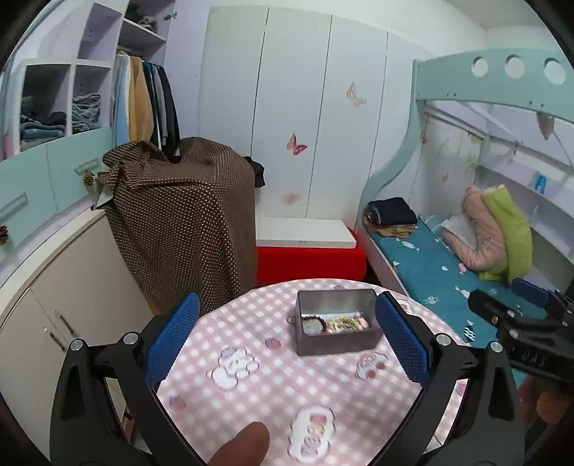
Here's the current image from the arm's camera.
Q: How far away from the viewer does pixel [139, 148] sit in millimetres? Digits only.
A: 746
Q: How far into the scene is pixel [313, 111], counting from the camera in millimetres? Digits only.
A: 1199
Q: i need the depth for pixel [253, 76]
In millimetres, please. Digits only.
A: 1065
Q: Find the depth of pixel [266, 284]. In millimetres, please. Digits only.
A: 1321
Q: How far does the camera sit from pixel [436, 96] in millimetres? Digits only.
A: 904
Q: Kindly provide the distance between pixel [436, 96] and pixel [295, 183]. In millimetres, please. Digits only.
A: 1088
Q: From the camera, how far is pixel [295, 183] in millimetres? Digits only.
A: 1413
